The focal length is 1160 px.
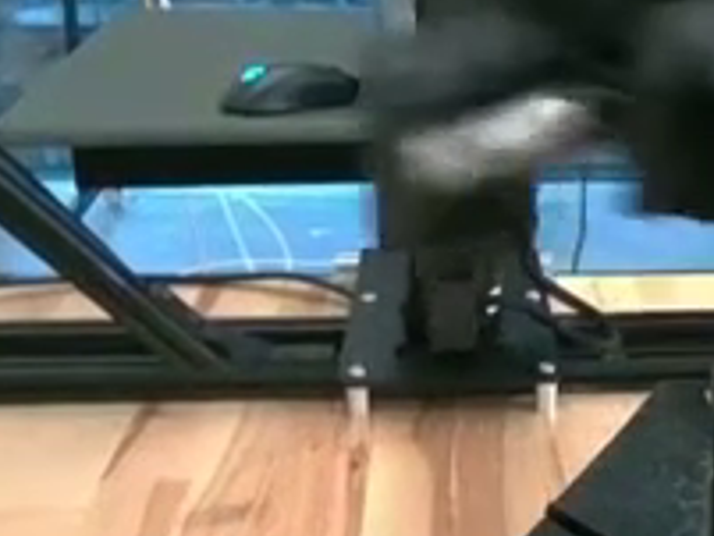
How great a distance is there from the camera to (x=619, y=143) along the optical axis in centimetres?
26.2

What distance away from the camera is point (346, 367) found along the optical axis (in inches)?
26.46

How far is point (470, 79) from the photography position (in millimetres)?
239

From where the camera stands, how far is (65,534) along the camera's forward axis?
574 millimetres

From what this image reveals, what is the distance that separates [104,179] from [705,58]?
83.3 cm

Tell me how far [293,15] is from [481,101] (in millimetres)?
1273

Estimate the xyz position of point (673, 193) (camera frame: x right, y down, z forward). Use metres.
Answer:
(0.075, -0.017, 0.263)

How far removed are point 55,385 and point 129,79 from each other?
530 millimetres

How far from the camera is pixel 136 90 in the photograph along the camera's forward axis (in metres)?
1.135

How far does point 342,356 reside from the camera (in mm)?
680

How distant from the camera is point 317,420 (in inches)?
26.07

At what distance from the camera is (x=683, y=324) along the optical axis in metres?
0.712

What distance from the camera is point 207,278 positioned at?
0.846 meters

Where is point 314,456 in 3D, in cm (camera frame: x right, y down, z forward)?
(-1.9, 9.8, 62.6)

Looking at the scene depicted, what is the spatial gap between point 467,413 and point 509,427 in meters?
0.030

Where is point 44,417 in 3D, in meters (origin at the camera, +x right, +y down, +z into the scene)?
(-0.164, 0.080, 0.682)
